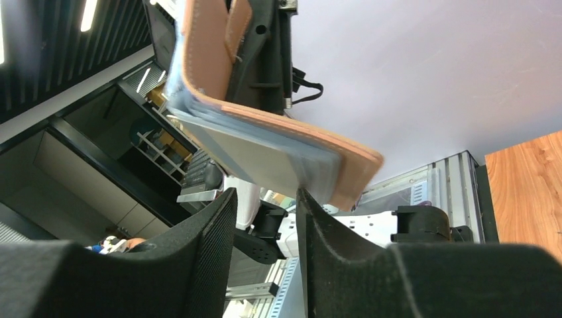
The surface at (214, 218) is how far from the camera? 3.9 in.
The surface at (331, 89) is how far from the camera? 25.9 in.
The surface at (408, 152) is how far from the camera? 27.0 in.
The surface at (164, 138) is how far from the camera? 172.6 in.
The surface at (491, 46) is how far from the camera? 19.4 in.
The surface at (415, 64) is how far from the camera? 22.0 in.
